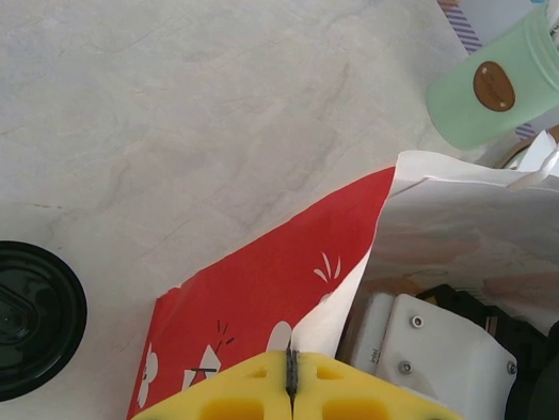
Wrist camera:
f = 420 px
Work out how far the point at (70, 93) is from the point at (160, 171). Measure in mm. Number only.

90

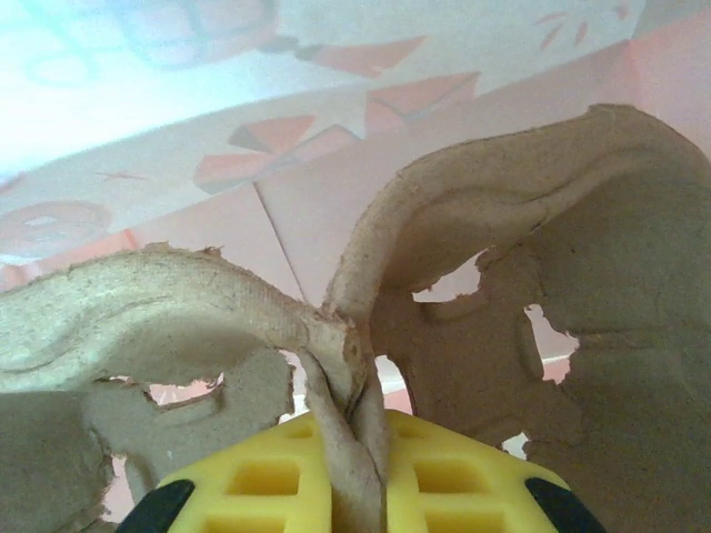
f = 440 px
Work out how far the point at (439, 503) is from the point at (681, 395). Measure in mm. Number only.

88

